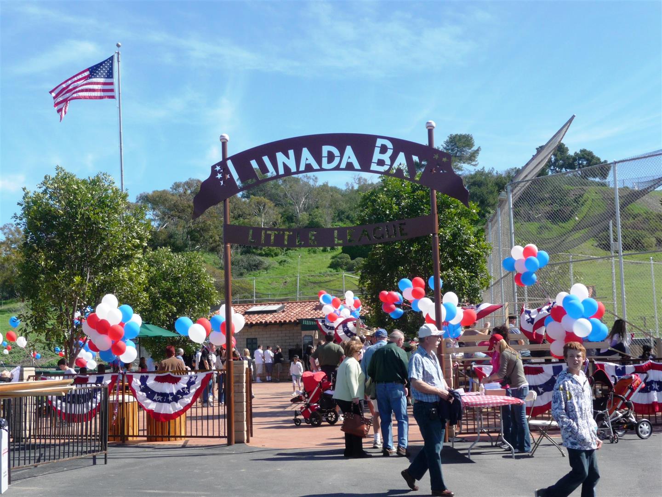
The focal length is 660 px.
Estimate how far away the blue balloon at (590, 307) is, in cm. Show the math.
Edges: (588, 297), (588, 318)
Actual size ≈ 34.6 cm
Size in the image = 318 − 297 = 21 px
Distance = focal length × actual size ÷ size in the image = 660 × 34.6 ÷ 21 = 1087.4 cm
